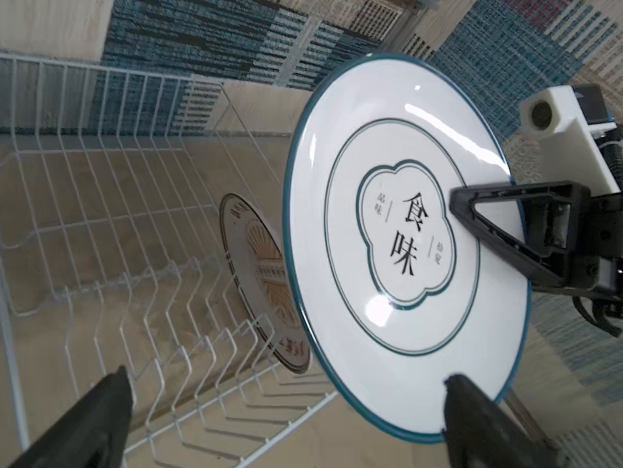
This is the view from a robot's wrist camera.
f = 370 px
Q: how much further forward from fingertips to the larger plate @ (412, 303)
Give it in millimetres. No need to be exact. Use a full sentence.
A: Along where the gripper points, the separation between its tips and the larger plate @ (412, 303) is 99 millimetres.
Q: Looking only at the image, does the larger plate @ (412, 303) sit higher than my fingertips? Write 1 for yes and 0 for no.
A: 1.
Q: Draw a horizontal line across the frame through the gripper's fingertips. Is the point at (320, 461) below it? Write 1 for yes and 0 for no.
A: 1.
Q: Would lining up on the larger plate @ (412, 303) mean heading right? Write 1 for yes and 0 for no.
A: 1
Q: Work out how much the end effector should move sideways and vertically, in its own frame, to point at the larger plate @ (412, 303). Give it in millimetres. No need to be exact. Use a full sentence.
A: It's 74 millimetres right and 65 millimetres down in the gripper's frame.
